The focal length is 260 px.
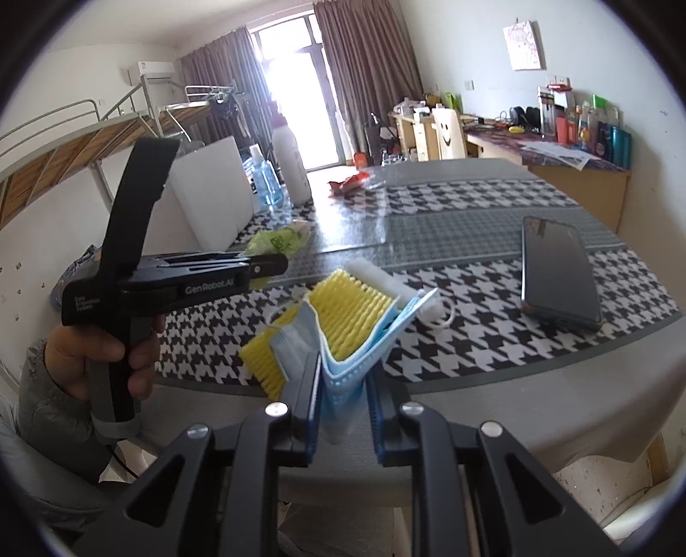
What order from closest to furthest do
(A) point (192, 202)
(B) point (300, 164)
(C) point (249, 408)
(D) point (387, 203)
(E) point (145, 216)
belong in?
(E) point (145, 216) → (C) point (249, 408) → (A) point (192, 202) → (D) point (387, 203) → (B) point (300, 164)

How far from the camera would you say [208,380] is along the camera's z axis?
187mm

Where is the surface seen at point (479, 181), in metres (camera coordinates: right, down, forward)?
(0.238, -0.193, 0.385)

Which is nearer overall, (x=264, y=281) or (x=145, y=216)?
(x=145, y=216)

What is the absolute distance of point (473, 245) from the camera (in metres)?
0.247

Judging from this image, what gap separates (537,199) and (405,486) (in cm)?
41.4

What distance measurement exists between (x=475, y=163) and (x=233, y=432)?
2.000 ft

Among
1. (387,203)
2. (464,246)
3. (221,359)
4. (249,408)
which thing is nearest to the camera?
(249,408)

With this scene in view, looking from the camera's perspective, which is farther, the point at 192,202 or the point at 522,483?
the point at 192,202

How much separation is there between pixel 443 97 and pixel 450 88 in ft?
0.925

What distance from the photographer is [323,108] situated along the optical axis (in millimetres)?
3150

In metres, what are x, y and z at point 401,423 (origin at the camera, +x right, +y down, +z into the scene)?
(0.017, 0.040, 0.071)

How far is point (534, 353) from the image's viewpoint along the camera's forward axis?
0.142 m

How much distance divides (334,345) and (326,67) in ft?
13.458

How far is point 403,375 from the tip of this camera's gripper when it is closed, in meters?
0.051

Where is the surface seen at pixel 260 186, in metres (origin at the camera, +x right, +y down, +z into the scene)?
(-0.164, -0.211, 0.476)

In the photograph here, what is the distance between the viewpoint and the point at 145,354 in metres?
0.130

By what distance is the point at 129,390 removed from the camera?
0.400 ft

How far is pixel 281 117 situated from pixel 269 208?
0.592ft

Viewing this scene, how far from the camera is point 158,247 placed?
33.1 centimetres

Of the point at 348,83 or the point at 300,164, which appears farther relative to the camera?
the point at 348,83

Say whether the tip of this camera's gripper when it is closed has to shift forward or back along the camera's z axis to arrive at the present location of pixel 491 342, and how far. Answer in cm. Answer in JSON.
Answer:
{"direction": "forward", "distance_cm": 3.0}

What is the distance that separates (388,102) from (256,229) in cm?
365.5

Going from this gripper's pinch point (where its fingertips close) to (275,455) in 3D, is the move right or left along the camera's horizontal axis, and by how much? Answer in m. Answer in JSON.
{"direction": "left", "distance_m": 0.020}

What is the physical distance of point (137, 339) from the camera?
12.5 cm

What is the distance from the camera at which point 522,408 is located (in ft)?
0.386

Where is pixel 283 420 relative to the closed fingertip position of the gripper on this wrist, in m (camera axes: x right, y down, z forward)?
(-0.019, 0.001, -0.060)
